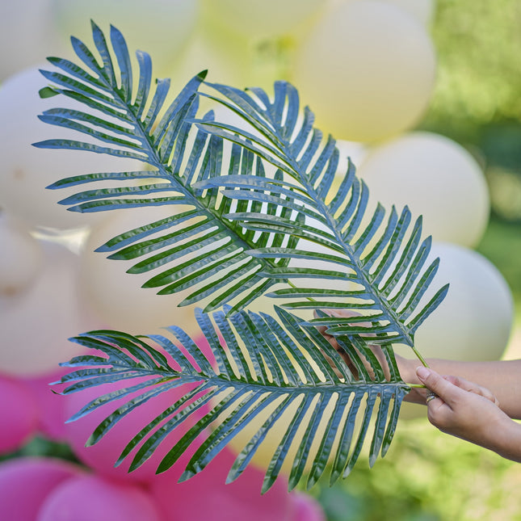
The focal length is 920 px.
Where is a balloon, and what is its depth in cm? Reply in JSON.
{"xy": [120, 430], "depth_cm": 162.9}
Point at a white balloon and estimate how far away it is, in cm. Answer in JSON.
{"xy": [430, 185], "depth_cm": 176.6}
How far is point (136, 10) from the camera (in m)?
1.59
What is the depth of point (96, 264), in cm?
161.1
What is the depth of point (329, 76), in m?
1.76
